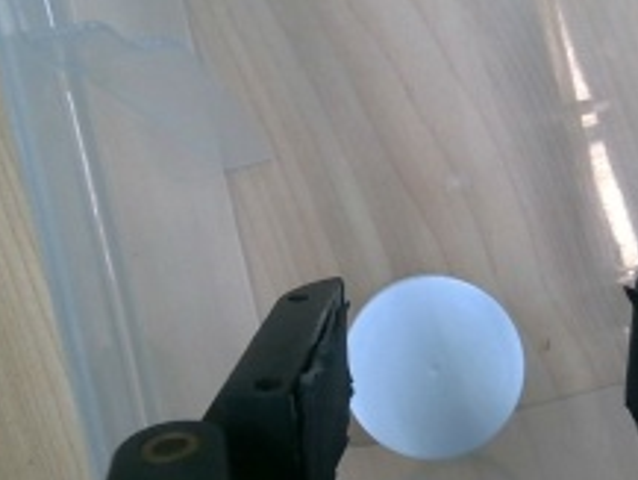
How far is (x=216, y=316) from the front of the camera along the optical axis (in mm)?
199

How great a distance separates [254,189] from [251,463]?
13.4cm

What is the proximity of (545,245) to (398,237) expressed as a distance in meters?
0.04

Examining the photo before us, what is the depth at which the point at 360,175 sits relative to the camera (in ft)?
0.64

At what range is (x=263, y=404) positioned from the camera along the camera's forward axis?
0.232 feet

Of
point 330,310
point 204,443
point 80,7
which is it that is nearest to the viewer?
point 204,443

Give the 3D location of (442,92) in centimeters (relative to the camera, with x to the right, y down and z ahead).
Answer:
(3.8, -4.5, 19.4)

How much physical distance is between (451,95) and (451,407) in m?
0.10

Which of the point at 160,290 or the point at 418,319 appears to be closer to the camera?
the point at 418,319

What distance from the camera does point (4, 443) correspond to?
0.20 m

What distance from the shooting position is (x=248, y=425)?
0.234 ft

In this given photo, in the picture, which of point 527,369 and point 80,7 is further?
point 80,7

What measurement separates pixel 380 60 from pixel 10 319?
0.439 ft

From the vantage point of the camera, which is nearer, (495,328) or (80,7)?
(495,328)

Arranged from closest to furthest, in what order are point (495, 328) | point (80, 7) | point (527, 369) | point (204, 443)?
point (204, 443) < point (495, 328) < point (527, 369) < point (80, 7)

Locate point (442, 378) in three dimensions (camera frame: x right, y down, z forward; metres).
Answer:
(0.026, 0.029, 0.133)

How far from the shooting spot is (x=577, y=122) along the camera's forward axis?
0.19 metres

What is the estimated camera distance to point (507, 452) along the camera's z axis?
18.6 cm

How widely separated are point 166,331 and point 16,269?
0.05m

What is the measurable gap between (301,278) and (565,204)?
8.4cm

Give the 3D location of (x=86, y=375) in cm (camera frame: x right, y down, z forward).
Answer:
(-6.7, 4.0, 20.2)

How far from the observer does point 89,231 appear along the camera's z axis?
8.04 inches

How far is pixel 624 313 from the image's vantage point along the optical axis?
184 millimetres
